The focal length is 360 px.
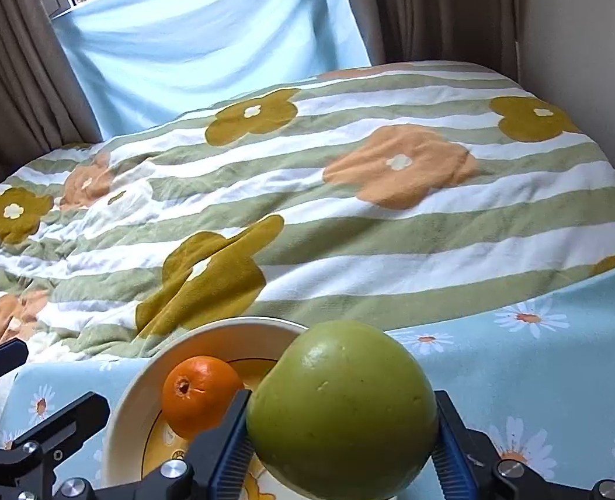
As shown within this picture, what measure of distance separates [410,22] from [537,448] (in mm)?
1286

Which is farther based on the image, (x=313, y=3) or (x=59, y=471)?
(x=313, y=3)

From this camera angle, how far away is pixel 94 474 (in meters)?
0.219

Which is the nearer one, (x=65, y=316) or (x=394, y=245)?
(x=394, y=245)

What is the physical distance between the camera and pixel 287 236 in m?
0.566

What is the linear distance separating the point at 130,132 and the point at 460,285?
147.8 centimetres

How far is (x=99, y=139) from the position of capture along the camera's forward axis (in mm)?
1357

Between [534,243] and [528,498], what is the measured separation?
51.0 cm

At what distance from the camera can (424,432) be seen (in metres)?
0.079

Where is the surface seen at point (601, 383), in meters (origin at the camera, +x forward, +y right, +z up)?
(0.173, 0.203, -0.084)

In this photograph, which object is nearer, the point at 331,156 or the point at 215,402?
the point at 215,402

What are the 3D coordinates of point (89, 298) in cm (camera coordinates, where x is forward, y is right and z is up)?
(66.3, -47.1, -8.4)

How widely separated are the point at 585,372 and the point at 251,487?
9.50 inches

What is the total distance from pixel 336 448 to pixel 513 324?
219mm

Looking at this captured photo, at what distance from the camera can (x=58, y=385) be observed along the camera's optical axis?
291 mm

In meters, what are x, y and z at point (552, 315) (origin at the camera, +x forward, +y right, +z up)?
(0.231, 0.193, -0.045)

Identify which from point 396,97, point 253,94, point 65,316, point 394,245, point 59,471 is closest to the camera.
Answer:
point 59,471

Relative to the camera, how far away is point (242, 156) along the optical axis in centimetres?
81.3

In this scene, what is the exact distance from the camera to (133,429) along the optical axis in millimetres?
217

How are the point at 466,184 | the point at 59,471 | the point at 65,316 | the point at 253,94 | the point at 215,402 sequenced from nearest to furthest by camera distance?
the point at 215,402
the point at 59,471
the point at 466,184
the point at 65,316
the point at 253,94

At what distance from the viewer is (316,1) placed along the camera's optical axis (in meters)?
1.107

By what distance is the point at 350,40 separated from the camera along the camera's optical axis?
3.987 feet
